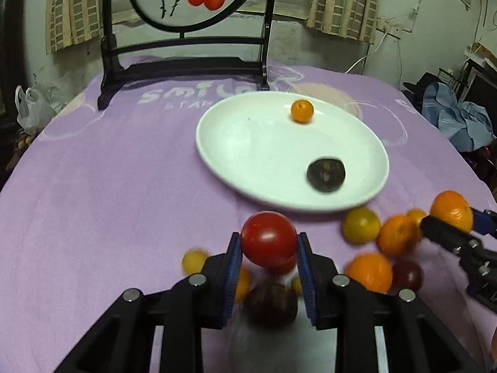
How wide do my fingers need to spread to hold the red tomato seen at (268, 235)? 1.1 in
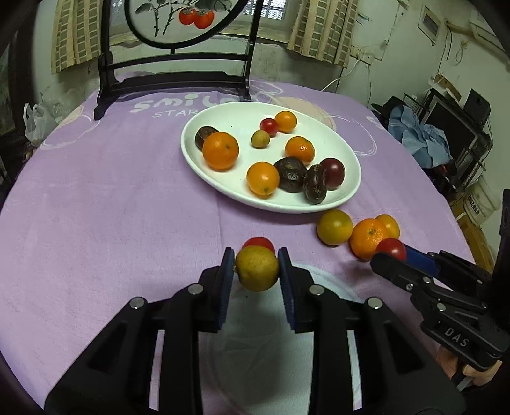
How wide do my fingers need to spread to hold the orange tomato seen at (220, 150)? 1.7 in
